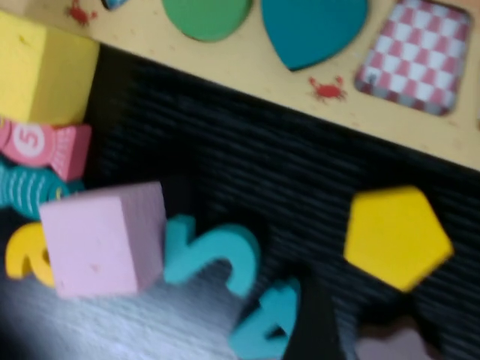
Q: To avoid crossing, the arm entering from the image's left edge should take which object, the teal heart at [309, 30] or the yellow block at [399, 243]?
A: the teal heart
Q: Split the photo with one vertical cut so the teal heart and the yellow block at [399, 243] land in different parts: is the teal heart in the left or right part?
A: left
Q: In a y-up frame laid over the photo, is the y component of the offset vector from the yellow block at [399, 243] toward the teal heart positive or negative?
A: positive
